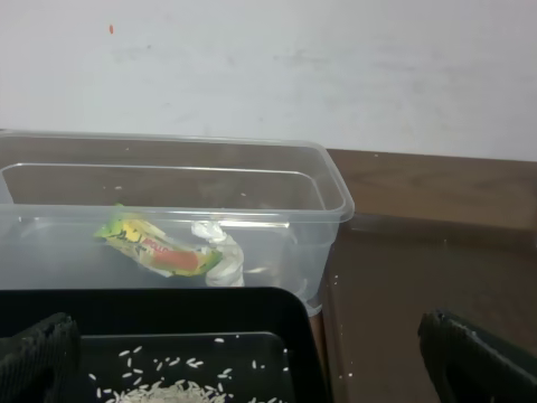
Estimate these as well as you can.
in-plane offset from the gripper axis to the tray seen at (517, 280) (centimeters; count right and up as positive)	(27, -16)
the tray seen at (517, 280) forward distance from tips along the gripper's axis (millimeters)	221
